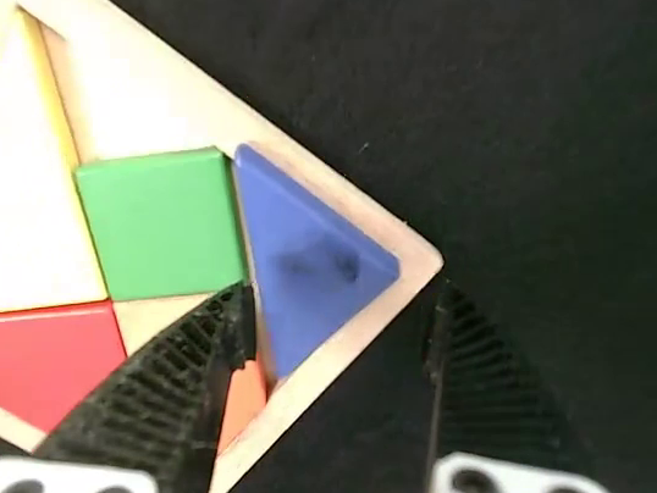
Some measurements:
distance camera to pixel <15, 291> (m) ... 0.140
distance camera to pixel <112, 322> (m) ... 0.143
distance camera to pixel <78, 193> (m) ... 0.130
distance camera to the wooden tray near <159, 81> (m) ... 0.120
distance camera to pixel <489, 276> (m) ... 0.145
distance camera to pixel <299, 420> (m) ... 0.163
